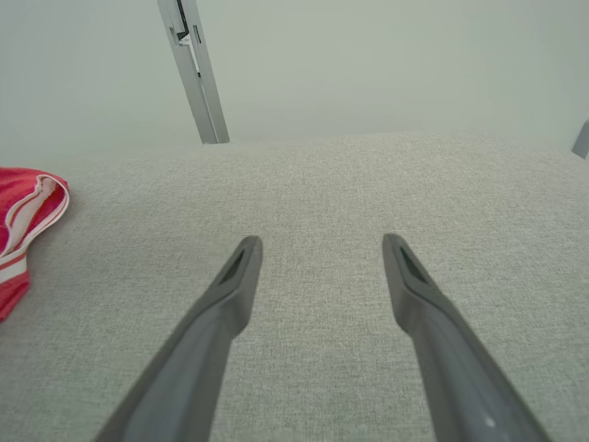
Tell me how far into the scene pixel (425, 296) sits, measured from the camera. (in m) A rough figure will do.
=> 0.08 m
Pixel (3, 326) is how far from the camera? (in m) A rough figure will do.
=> 0.21 m
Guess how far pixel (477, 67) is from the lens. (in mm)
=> 662 mm
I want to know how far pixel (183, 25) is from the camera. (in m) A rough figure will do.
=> 0.64 m
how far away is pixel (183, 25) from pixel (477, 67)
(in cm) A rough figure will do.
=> 66 cm
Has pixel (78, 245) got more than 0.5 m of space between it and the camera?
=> no
